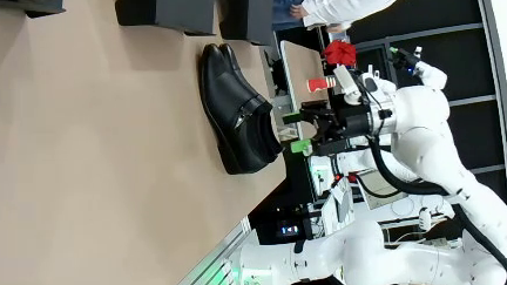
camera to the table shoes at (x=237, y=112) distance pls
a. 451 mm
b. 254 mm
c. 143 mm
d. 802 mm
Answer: d
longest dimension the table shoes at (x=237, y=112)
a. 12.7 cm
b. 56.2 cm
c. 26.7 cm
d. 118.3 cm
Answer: c
